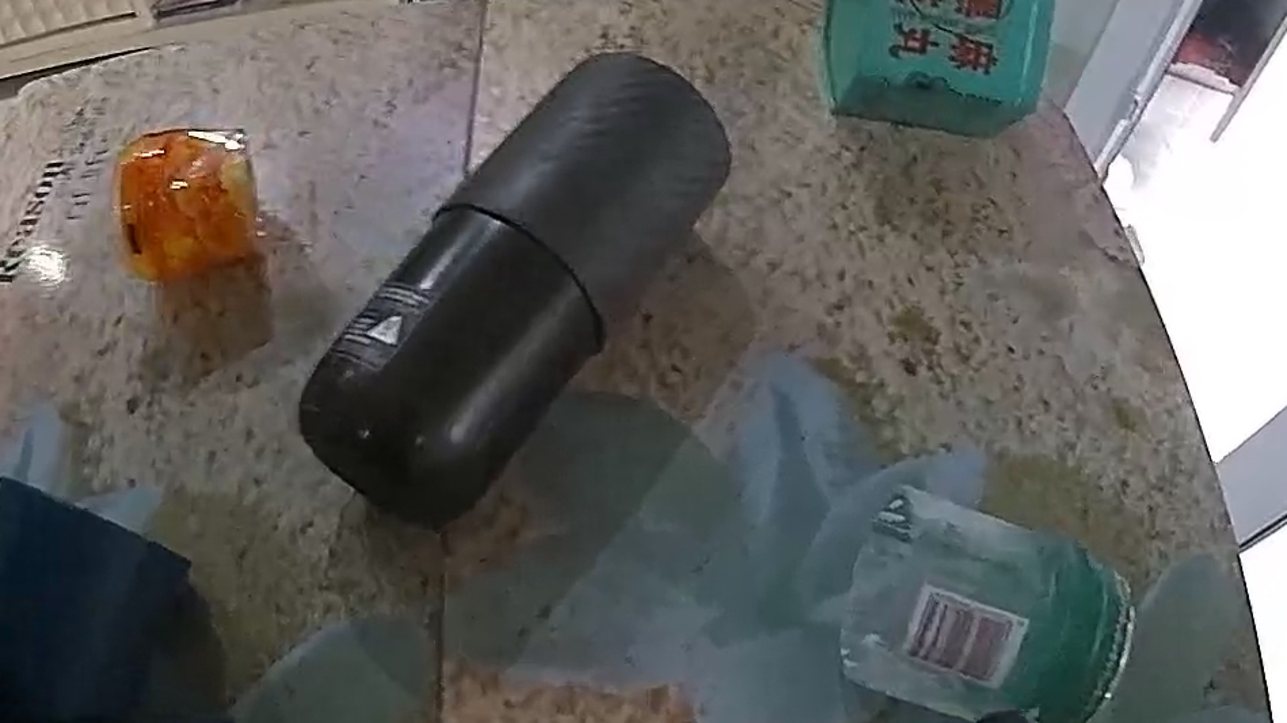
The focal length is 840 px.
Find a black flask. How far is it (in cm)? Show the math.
Position in the image: (555, 238)
Endpoints: (435, 216), (598, 348)
Size in the image = √((598 - 435)² + (348 - 216)²) = 210 px
Physical size ≈ 6.9 cm
Depth = focal length × physical size / size in the image = 840 × 6.9 / 210 = 27.6 cm
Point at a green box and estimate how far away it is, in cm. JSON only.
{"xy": [932, 11], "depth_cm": 30.0}
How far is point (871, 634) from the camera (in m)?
0.230
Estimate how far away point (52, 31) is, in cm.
141.3
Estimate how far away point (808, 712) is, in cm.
26.2
